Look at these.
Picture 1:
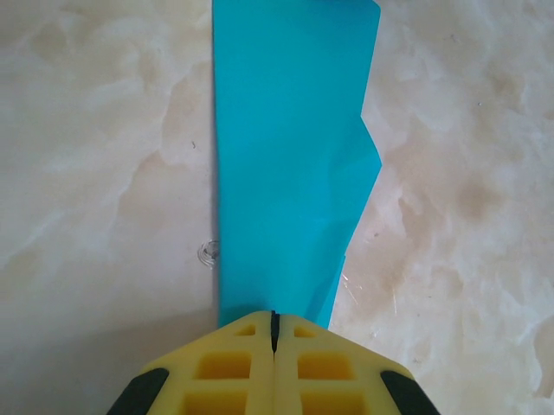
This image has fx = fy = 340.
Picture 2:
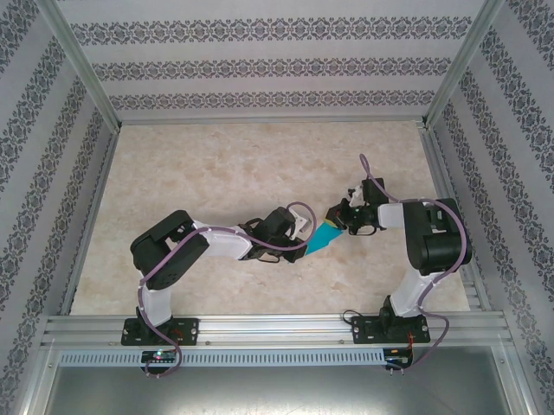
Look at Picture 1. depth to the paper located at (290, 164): 9.9 cm
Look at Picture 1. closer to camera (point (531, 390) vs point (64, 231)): point (64, 231)
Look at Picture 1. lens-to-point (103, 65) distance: 8.4 cm
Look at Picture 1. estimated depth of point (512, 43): 16.8 cm
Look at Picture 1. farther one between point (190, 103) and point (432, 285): point (432, 285)
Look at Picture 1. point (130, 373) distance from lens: 7.7 cm
